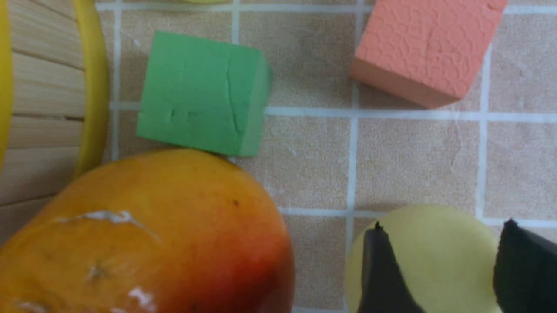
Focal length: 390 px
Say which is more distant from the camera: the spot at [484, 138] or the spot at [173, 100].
The spot at [484, 138].
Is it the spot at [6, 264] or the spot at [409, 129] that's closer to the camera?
The spot at [6, 264].
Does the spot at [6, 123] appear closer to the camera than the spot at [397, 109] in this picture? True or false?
True.
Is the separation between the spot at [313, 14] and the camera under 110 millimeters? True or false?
False.
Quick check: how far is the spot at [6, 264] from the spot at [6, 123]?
47 millimeters.
